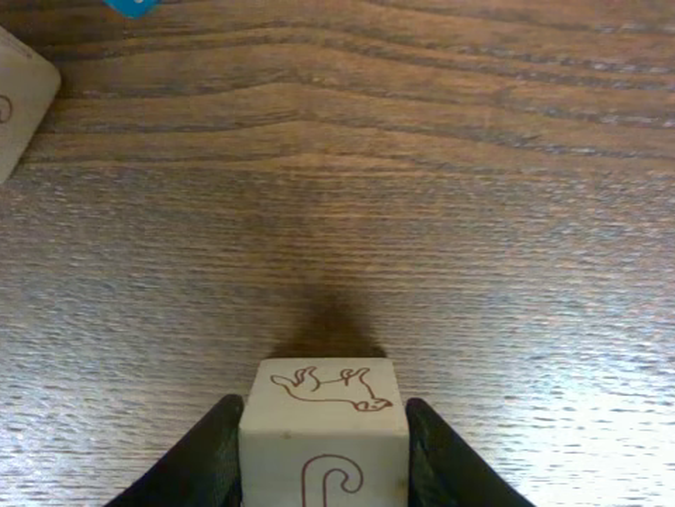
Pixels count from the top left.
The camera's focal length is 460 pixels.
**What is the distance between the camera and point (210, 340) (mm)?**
109 millimetres

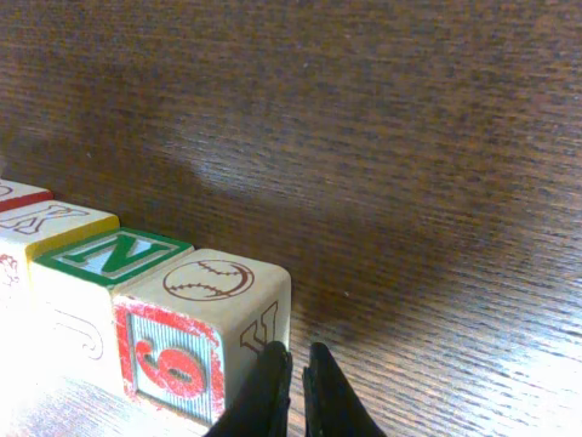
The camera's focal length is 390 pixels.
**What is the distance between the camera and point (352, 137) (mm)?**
85 millimetres

